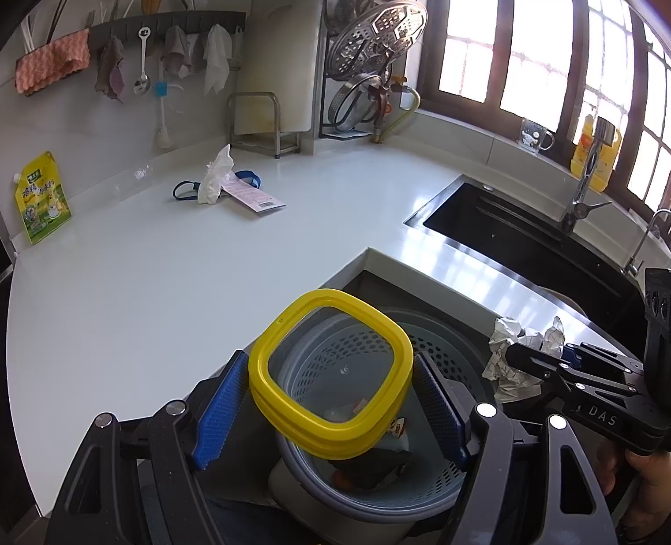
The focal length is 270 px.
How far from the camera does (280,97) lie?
522 mm

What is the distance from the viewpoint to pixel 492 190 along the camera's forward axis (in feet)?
2.068

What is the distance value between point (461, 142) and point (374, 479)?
878 millimetres

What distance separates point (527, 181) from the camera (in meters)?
0.617

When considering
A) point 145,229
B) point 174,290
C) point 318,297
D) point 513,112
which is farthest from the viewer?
point 513,112

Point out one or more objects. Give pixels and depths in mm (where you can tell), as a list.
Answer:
- barcode [266,203]: 398 mm
- blue loop-shaped band [188,191]
- yellow-green spouted pouch [42,196]
- wadded white tissue [216,175]: 398 mm
- L-shaped white tabletop [154,290]: 253 mm
- grey wall rail [168,24]

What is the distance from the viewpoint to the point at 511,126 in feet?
2.148

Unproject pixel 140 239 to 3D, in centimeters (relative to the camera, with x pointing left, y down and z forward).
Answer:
(28.8, -5.2, 32.5)

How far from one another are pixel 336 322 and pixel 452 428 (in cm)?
26.7

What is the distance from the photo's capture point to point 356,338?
14.51 inches

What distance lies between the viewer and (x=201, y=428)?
62 mm

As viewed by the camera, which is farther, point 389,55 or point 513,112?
point 513,112

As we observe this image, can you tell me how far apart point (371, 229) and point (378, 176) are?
23.8 cm

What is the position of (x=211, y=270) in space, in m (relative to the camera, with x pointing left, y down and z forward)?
(0.141, -0.004, 0.287)

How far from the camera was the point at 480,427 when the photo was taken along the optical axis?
0.062 m

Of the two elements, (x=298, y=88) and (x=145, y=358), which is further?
(x=298, y=88)

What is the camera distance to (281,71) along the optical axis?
495 mm

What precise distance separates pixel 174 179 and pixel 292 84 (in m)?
0.339
